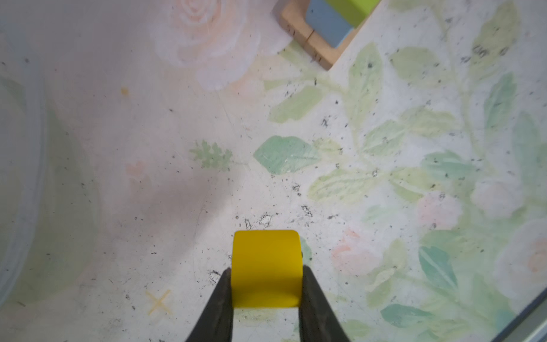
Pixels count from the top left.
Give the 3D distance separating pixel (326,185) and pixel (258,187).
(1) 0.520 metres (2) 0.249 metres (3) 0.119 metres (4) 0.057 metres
(4)
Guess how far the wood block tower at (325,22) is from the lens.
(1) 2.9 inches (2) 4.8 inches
(2)
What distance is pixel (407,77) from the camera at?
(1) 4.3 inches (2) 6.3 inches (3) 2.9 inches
(2)
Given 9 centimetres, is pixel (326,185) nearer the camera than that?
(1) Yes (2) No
(2)
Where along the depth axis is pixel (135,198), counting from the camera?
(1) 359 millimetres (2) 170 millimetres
(2)
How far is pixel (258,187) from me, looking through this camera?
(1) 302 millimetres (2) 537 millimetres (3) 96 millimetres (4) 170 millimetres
(4)
